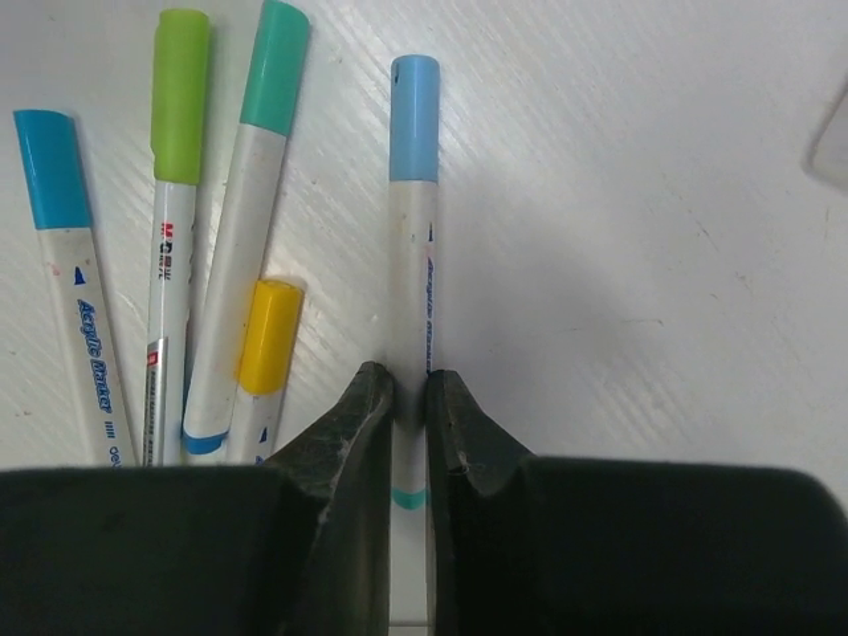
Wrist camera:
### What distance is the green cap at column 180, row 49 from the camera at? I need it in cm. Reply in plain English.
The green cap at column 180, row 49 sits about 12.8cm away.

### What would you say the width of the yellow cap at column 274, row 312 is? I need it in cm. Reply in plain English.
About 1.3cm across.

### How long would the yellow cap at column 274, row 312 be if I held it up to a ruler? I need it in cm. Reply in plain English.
Roughly 3.2cm.

